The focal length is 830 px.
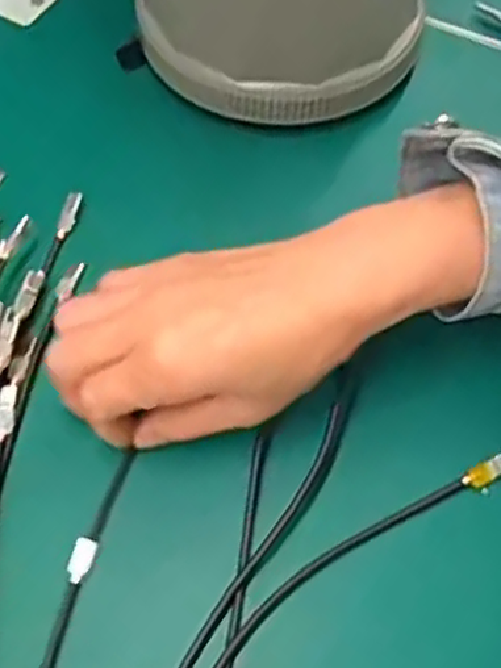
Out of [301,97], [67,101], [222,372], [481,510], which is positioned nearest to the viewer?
[222,372]

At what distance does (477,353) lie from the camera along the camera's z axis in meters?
0.363

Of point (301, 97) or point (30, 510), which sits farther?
point (301, 97)

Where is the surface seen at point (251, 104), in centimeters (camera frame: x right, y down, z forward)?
(0.1, -12.1, 42.9)

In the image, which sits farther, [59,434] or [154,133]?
[154,133]

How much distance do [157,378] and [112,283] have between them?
6.1 centimetres

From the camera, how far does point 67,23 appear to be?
19.03 inches

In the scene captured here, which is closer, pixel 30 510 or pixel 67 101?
pixel 30 510

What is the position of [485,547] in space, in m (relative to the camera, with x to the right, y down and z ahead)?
(0.100, 0.089, 0.359)

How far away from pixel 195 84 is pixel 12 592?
260mm

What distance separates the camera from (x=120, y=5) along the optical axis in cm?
47.5

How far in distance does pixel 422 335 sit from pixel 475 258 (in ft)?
0.192

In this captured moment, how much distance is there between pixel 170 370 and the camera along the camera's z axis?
30.7 cm

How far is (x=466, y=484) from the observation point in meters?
0.357

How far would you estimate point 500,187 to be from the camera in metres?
0.319

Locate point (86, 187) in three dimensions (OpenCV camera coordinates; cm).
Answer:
(-8.9, -8.0, 45.2)

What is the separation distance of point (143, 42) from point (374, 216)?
0.657ft

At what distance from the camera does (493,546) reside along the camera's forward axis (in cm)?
35.9

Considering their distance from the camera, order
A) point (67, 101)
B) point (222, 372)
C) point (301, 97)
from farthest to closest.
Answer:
point (67, 101)
point (301, 97)
point (222, 372)

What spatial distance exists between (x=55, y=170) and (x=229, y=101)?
0.106 m

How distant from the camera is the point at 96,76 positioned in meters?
0.471

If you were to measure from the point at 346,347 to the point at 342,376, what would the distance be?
47mm

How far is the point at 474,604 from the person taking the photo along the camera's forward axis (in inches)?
13.77
